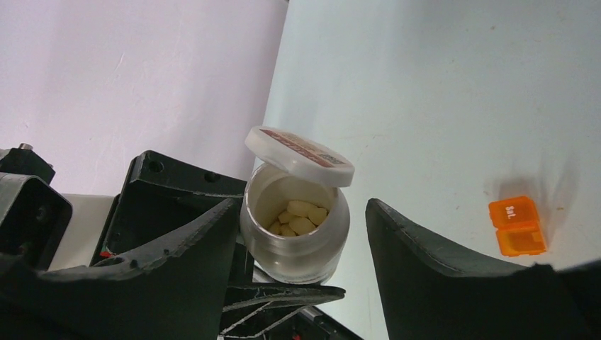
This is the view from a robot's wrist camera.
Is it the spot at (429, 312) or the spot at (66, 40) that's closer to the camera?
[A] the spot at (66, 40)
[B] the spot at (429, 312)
[B]

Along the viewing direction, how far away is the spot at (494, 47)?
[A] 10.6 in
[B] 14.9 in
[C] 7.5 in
[B]

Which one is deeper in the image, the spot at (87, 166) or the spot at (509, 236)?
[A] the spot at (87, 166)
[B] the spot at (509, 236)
[A]

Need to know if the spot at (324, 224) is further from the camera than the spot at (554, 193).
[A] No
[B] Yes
[A]

